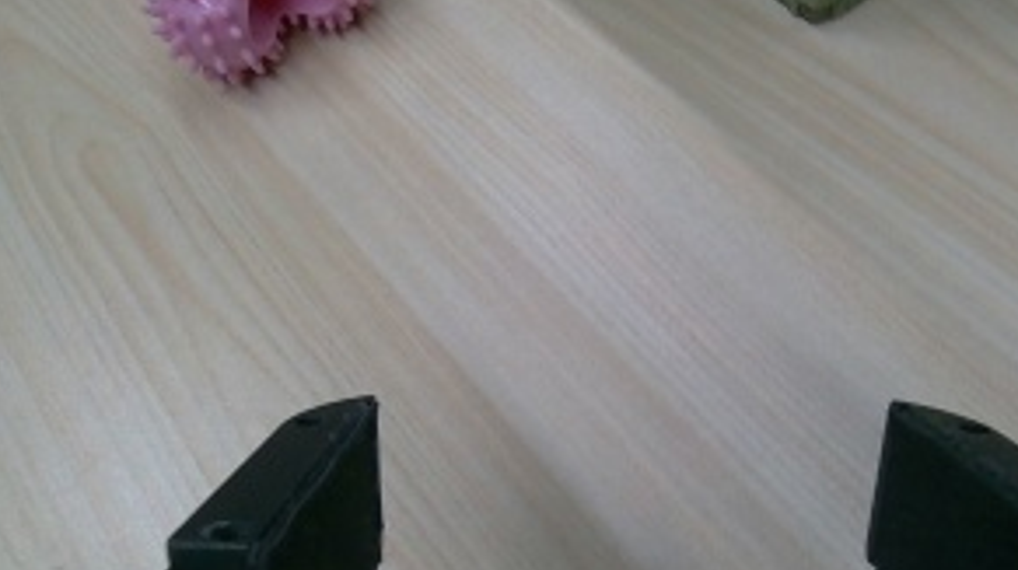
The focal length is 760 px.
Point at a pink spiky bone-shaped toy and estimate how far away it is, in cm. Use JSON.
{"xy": [225, 12], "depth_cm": 17.7}
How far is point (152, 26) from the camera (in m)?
0.208
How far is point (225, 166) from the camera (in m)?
0.189
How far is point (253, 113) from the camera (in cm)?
19.5
